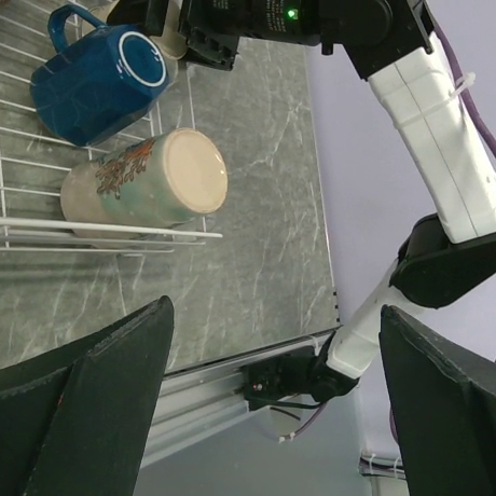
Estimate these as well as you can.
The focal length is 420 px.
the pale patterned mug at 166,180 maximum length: 6 inches
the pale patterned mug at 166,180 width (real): 3 inches
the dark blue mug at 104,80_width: 4 inches
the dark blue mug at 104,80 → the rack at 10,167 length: 6 inches
